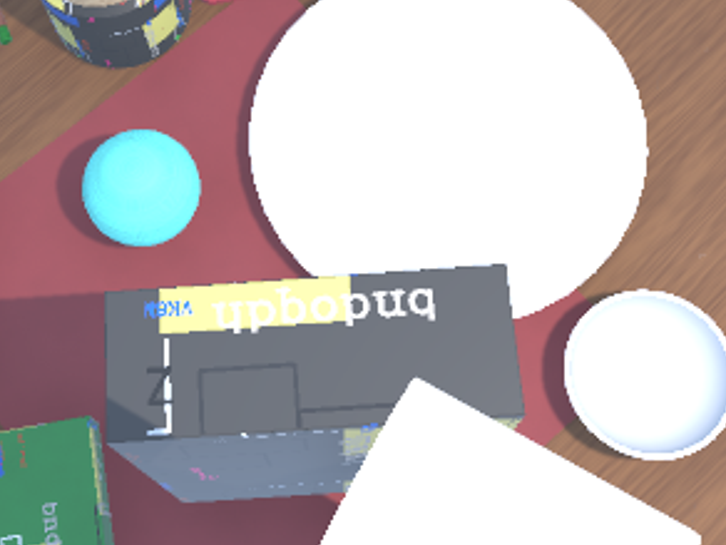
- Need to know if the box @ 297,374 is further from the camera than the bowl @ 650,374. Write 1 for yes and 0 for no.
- 0
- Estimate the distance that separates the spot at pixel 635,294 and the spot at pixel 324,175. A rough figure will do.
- Best guess: 188 millimetres.
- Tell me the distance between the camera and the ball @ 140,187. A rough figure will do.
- Somewhere near 675 millimetres.
